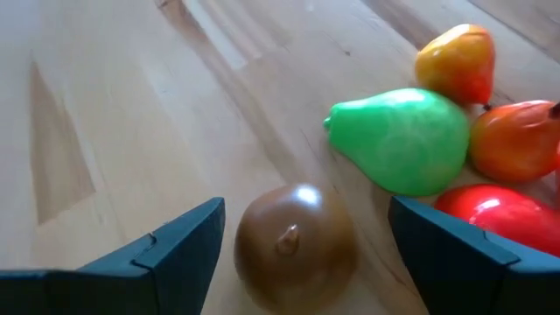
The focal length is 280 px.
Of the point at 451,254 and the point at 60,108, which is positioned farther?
the point at 60,108

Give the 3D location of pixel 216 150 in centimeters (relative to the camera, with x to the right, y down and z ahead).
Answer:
(-3.5, -0.3, 14.2)

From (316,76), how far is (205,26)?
0.081 m

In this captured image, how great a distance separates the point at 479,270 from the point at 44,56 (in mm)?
256

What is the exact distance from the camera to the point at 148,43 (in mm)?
177

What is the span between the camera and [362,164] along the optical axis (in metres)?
0.123

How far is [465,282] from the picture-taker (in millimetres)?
68

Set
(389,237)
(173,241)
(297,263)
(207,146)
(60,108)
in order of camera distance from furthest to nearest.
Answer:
(60,108) > (207,146) > (389,237) > (297,263) > (173,241)

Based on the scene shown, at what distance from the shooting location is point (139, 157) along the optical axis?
0.146 metres

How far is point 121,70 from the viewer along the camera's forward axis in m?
0.171

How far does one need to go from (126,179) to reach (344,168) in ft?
0.355

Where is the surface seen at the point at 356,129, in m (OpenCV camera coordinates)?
(0.030, -0.012, 0.122)

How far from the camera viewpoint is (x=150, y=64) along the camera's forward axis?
0.170m

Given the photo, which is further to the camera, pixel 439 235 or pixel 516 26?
pixel 516 26

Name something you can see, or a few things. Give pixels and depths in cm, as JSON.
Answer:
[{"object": "yellow-orange fruit", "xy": [456, 63], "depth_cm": 11.6}, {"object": "brown round fruit", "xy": [293, 244], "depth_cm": 9.0}, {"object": "green pear", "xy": [402, 140], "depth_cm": 11.1}]

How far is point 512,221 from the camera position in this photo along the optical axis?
0.090 m

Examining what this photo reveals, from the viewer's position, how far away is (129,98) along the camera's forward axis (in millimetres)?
162

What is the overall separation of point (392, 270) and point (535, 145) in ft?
0.227
